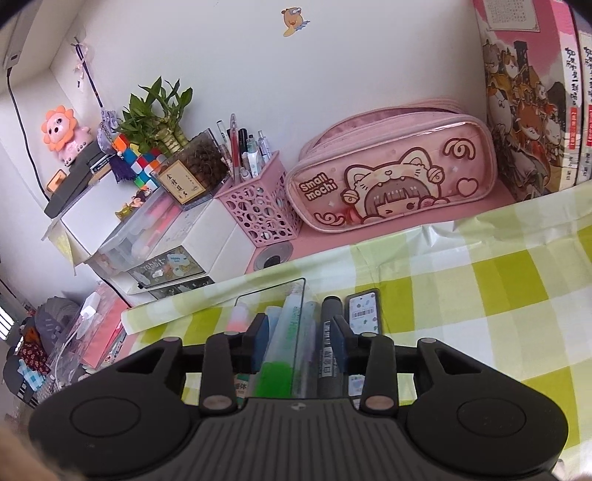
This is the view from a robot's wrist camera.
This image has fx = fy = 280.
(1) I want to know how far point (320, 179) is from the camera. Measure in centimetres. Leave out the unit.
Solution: 26.6
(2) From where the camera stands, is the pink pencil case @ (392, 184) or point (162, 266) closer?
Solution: pink pencil case @ (392, 184)
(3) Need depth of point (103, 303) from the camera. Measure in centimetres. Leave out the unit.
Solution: 57.1
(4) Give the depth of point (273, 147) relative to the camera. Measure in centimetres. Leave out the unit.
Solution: 34.8
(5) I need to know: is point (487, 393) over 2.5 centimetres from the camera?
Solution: yes
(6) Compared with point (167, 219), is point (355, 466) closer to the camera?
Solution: yes
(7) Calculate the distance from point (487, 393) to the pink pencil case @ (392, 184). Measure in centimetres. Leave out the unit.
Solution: 23.1
